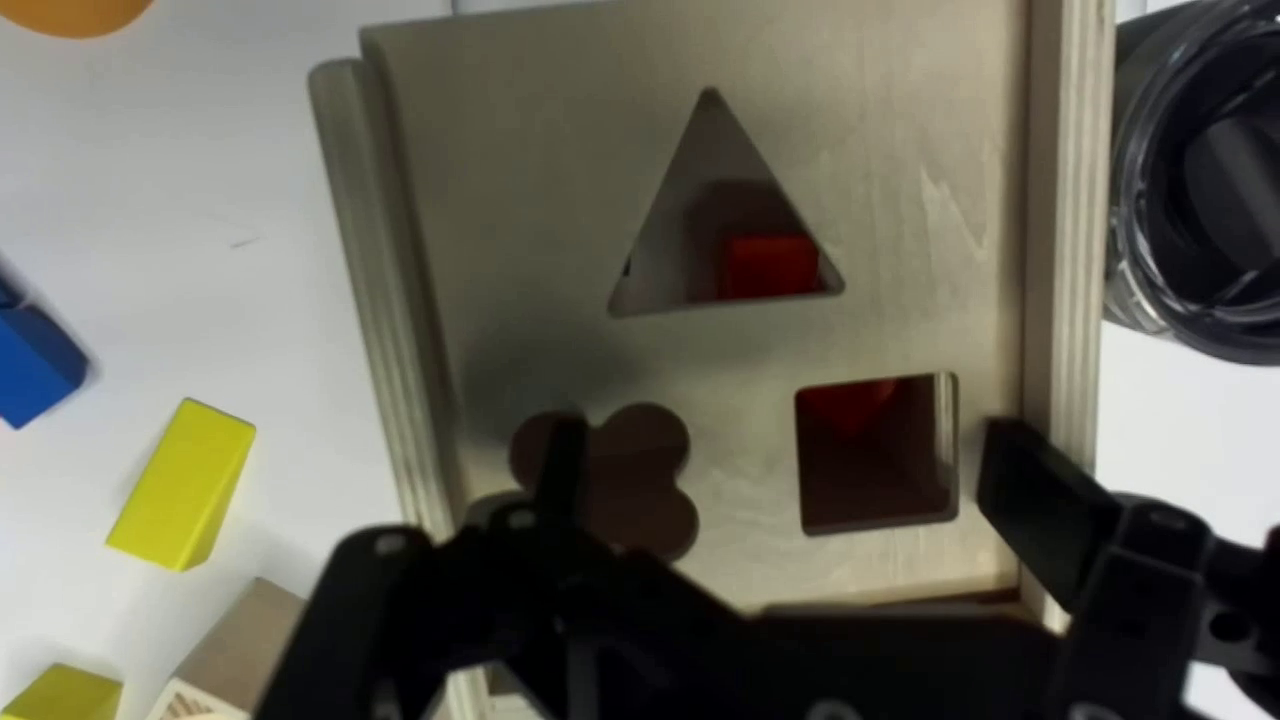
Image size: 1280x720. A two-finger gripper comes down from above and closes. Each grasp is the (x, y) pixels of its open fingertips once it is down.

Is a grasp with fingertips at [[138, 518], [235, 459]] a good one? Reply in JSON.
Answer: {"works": false, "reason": "too_narrow"}

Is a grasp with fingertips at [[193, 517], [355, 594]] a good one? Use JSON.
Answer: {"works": false, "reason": "finger_hits_object"}

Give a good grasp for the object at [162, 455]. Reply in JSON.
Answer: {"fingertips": [[120, 461], [254, 513]]}

